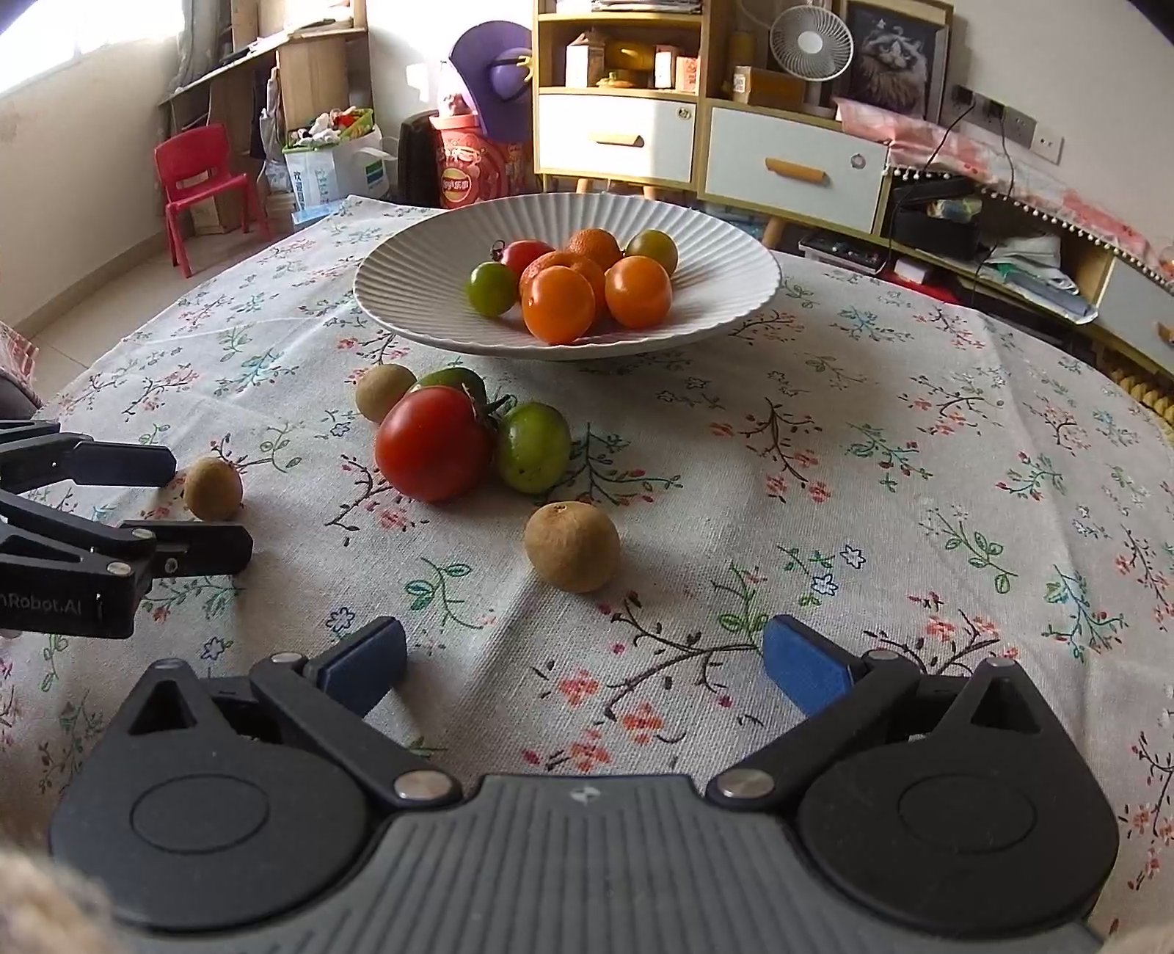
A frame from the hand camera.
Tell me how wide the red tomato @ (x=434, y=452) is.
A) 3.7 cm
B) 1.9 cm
A
